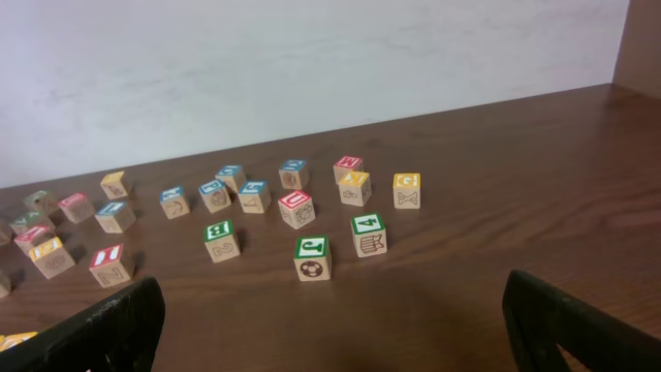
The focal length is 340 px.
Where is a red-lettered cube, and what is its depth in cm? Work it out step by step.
Position in the image: (111, 267)
Edge pixels: (106, 249), (117, 283)
Size in the image = √((117 - 106)² + (283 - 249)²) = 36 px
Actual size ≈ 3.9 cm
Distance from the camera = focal length · actual size / size in the image = 340 · 3.9 / 36 = 36.8 cm
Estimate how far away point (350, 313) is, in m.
0.282
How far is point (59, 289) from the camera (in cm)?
36.8
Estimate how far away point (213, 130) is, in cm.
60.7
